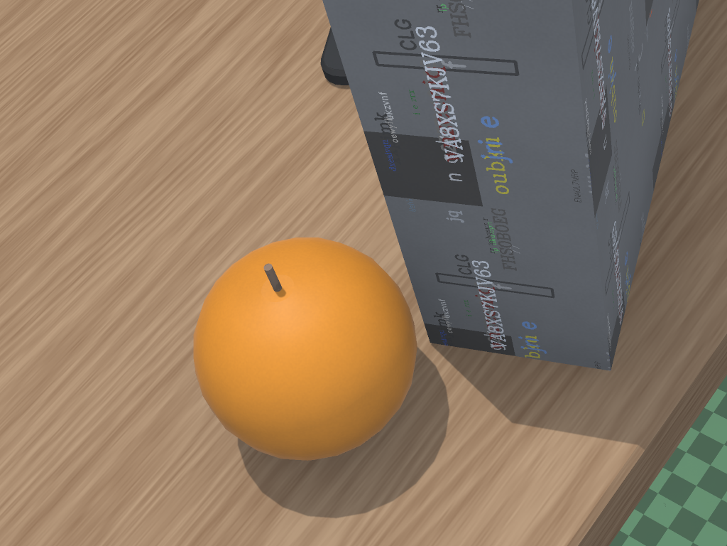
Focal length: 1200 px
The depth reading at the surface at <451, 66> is 28.7 centimeters.
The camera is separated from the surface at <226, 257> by 44.0 centimeters.
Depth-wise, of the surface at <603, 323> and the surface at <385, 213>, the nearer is the surface at <603, 323>.
